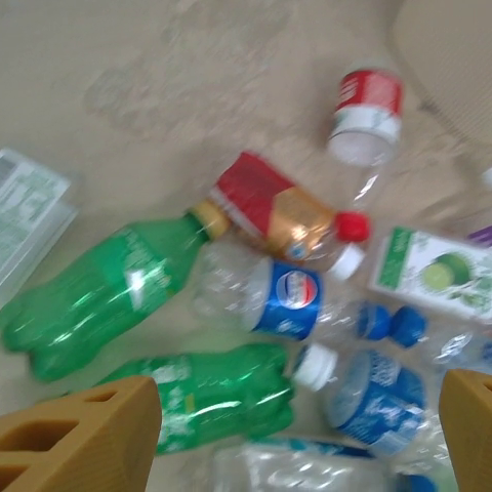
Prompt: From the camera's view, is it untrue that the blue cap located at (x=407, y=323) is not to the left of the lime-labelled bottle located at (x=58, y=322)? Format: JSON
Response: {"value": "no"}

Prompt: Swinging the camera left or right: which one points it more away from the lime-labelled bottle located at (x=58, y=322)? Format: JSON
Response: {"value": "right"}

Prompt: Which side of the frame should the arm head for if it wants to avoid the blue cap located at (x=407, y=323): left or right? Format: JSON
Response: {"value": "left"}

